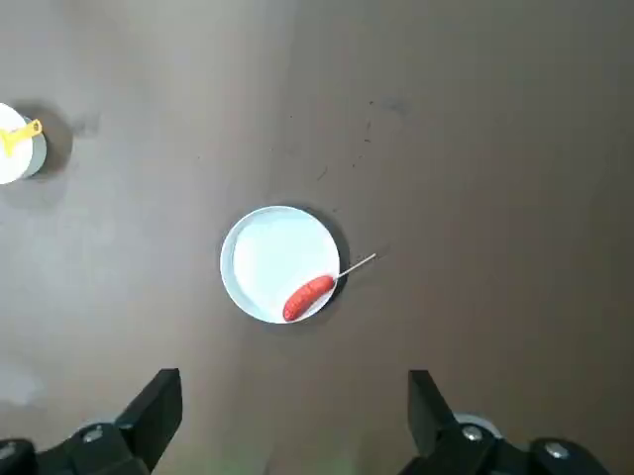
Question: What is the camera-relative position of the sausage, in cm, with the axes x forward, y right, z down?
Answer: (57.7, 0.3, 7.1)

